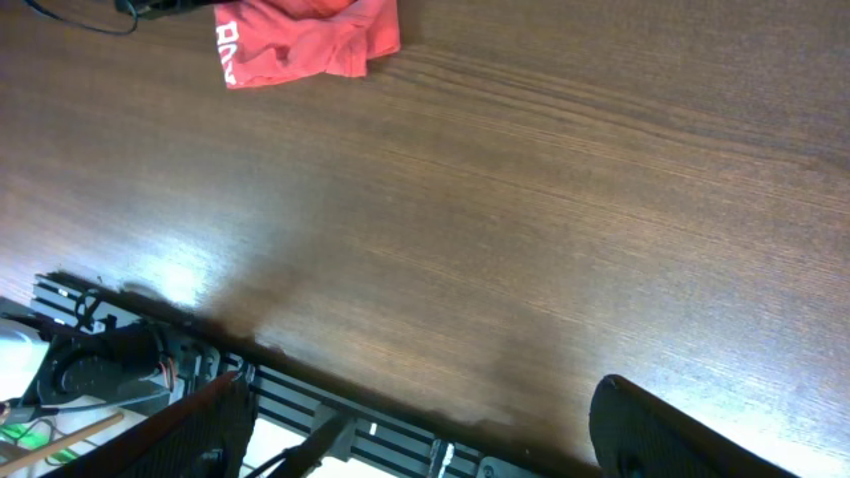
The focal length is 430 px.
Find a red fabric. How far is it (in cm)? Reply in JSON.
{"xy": [287, 39], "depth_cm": 43.3}
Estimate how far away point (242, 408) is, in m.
0.091
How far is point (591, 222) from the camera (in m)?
0.394
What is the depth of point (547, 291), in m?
0.406
